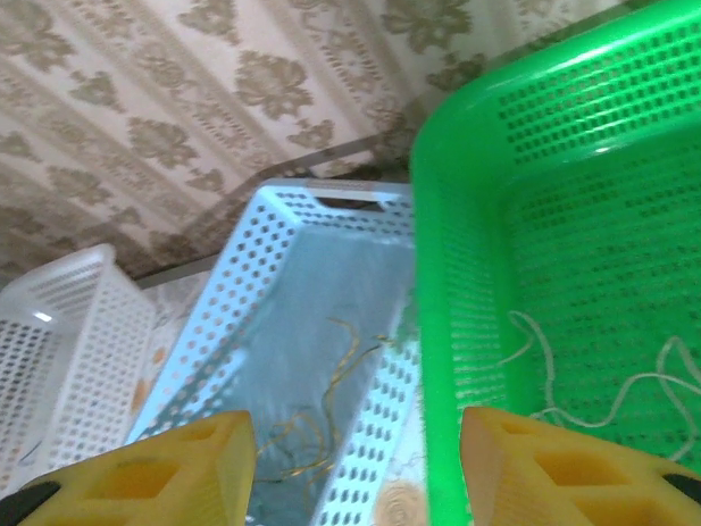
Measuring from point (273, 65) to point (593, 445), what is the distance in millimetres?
360

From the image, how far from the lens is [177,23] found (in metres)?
0.331

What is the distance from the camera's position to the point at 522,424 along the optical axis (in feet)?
0.264

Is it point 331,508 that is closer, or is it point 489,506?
point 489,506

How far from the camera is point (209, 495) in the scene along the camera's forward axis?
68 mm

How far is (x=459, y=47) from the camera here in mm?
339

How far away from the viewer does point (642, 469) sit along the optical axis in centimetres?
6.4

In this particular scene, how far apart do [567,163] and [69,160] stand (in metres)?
0.490

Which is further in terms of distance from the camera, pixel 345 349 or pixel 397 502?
pixel 345 349

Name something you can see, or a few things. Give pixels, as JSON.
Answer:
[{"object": "whitish cable", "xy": [622, 387]}, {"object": "pale yellow cable", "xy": [338, 376]}]

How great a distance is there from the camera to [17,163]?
1.554 ft

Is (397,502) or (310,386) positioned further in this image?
(310,386)

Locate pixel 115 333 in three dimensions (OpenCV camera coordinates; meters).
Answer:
(-0.267, 0.080, 0.501)

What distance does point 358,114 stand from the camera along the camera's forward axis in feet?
1.310

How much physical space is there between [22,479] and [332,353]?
464 mm

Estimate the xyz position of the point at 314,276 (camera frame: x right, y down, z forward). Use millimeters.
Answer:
(-38, 14, 465)

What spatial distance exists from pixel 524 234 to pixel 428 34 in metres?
0.173

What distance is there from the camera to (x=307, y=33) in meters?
0.335
